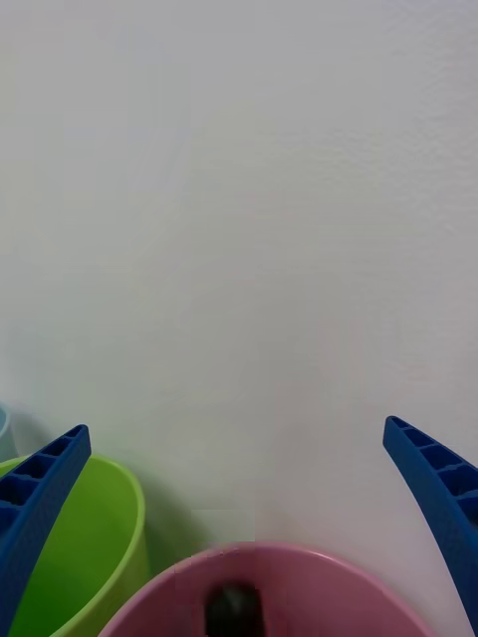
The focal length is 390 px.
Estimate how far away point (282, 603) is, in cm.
22.2
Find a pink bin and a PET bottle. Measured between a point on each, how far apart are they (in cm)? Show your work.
Pink bin: at (299, 587), depth ≈ 21.7 cm
PET bottle: at (235, 609), depth ≈ 21.5 cm
Offset in the image plane ≈ 3.7 cm
Depth offset = 21.7 - 21.5 = 0.2 cm
Distance = √(offset in the image plane² + depth offset²) = √(3.7² + 0.2²) = 3.7 cm
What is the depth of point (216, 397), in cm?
25.6
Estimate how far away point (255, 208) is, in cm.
20.4
